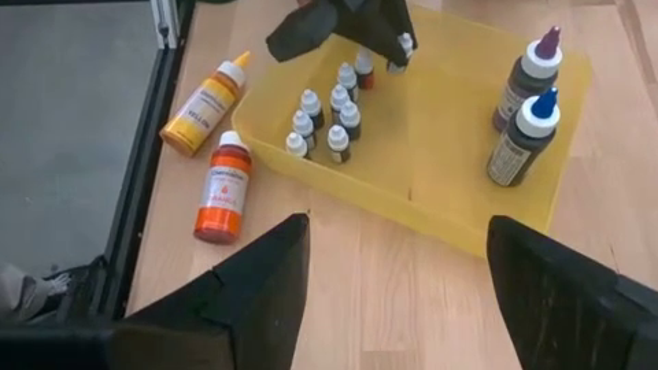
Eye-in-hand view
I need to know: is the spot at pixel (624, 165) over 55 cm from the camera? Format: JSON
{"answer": false}
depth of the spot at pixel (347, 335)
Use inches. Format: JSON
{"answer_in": 14}
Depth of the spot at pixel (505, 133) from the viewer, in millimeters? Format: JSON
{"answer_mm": 333}
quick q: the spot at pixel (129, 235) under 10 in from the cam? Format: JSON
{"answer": false}
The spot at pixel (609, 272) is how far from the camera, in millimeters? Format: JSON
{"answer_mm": 74}
